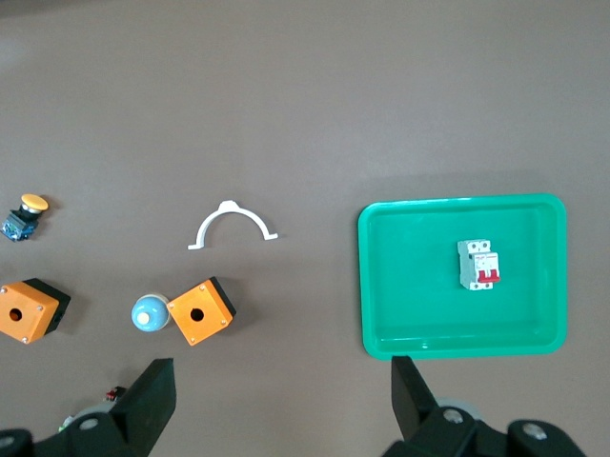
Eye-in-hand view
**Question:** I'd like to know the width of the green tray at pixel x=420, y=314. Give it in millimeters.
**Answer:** 335 mm

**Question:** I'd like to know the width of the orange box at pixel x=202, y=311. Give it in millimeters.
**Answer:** 87 mm

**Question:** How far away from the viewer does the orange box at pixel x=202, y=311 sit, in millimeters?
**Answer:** 587 mm

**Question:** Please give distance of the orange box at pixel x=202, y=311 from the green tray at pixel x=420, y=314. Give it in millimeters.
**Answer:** 365 mm

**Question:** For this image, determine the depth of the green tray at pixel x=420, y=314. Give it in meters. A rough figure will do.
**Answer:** 0.63 m

